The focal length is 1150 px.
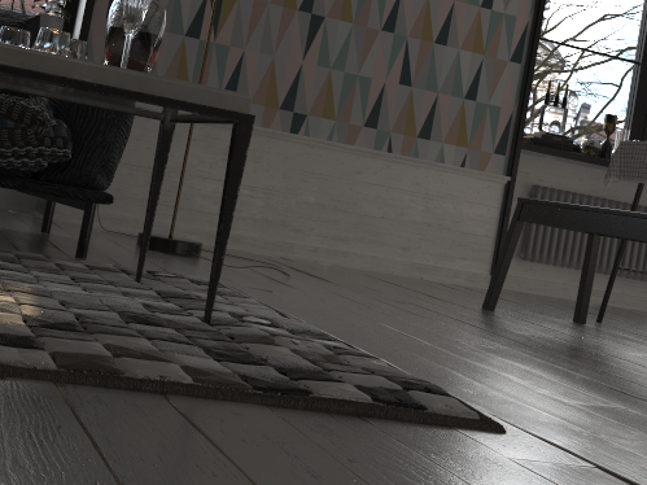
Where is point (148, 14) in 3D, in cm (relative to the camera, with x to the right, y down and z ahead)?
(-44, -57, 281)

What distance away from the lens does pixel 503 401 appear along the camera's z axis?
2.26m

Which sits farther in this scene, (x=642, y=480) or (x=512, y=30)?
(x=512, y=30)

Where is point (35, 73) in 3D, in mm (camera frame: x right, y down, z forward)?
(-567, -332, 2238)

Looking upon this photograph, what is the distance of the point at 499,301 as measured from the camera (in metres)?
5.23

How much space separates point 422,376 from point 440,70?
3636mm

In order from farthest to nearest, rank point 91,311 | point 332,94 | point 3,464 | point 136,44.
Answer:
point 332,94, point 136,44, point 91,311, point 3,464

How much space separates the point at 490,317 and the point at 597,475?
2.55 metres

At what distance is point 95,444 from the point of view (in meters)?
1.35

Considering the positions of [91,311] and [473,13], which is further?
[473,13]

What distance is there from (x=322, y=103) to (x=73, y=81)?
3393 mm

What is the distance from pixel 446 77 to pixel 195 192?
56.7 inches

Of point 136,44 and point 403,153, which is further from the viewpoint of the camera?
point 403,153

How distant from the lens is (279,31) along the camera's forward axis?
548 cm

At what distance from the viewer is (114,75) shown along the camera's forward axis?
90.6 inches

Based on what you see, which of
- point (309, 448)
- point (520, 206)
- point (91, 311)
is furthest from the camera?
point (520, 206)

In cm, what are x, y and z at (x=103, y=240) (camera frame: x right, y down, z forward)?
(-86, -1, 454)

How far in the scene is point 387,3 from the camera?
5.67 metres

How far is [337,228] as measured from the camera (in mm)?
5694

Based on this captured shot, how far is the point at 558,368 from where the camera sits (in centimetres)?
297

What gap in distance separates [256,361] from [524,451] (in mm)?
499

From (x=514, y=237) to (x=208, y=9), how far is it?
1.88 m

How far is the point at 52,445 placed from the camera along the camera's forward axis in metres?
1.31
